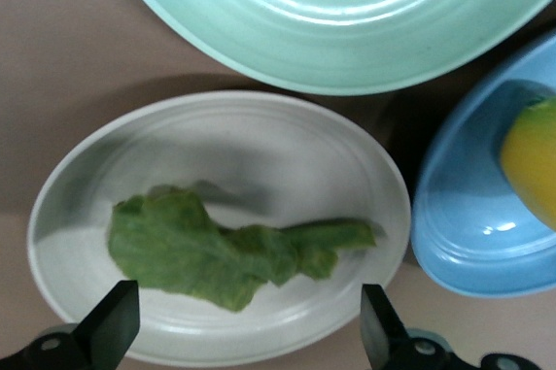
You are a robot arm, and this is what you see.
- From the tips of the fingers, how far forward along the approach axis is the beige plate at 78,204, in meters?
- Roughly 0.022 m
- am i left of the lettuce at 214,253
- No
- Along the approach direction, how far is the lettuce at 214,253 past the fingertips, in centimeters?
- Roughly 3.9 cm
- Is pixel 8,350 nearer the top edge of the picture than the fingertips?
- No
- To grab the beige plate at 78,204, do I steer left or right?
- Left
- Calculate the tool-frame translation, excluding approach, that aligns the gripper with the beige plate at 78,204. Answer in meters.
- Left: 0.085 m, then up: 0.039 m
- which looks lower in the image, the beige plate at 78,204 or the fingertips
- The fingertips
